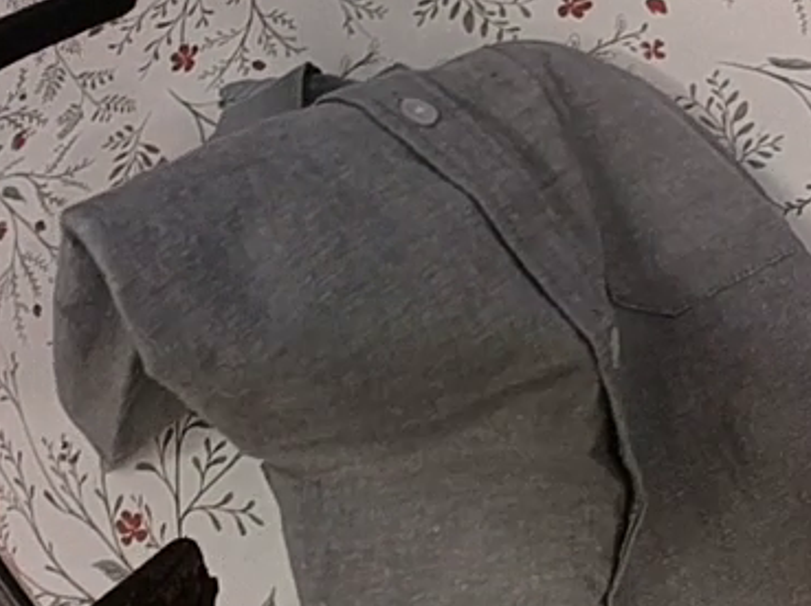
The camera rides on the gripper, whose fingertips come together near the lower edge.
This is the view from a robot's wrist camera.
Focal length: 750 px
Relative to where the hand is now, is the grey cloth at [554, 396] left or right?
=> right
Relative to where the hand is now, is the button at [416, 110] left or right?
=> left
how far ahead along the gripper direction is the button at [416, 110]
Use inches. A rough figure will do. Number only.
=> 6
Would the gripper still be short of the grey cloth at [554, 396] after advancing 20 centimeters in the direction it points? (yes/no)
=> no
